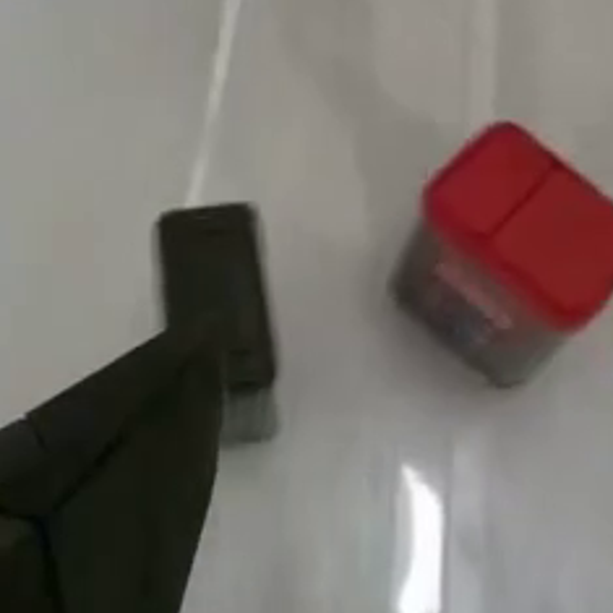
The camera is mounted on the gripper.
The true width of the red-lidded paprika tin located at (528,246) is 62 millimetres.
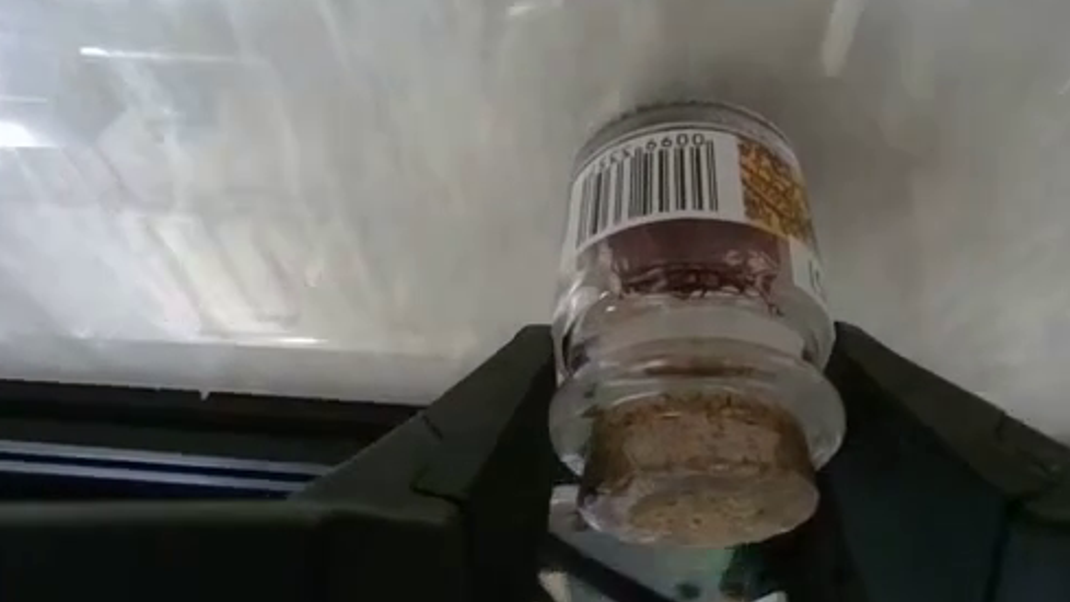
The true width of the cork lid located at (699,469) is 27 millimetres.
